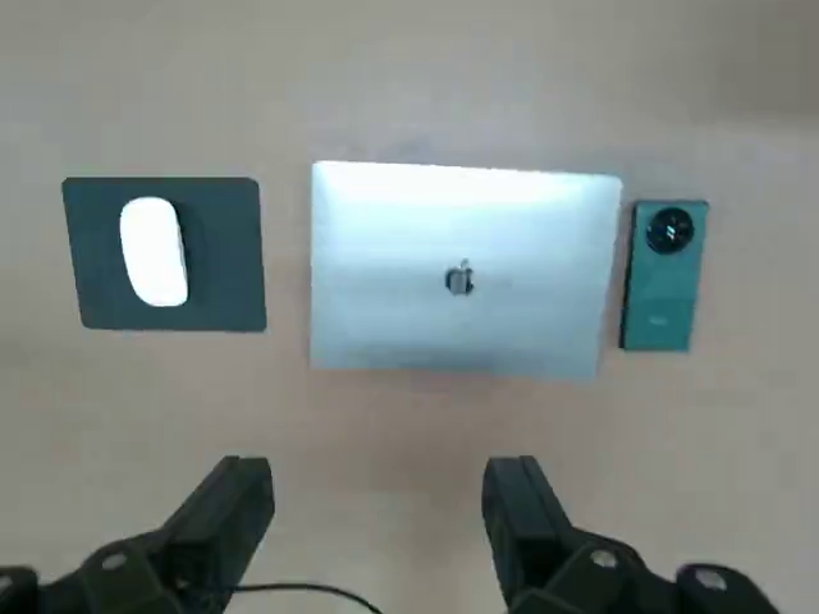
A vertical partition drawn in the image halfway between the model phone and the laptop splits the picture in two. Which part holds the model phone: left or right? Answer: right
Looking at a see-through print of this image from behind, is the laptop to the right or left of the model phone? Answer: right
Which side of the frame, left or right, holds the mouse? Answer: left
